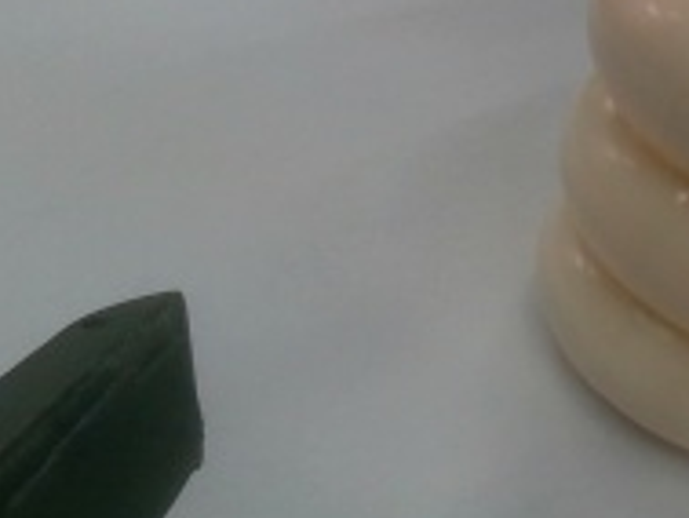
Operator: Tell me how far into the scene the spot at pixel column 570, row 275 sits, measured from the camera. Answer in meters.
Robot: 0.177 meters
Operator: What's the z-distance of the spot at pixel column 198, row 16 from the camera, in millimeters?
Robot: 319 millimeters
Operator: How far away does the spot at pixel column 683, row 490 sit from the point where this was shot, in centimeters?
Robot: 16.8 centimeters
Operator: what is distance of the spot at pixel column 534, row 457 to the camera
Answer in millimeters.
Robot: 175 millimeters
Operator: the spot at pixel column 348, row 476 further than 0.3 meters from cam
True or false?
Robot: False
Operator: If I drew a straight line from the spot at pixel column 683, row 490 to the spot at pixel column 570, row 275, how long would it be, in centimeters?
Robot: 5.5 centimeters
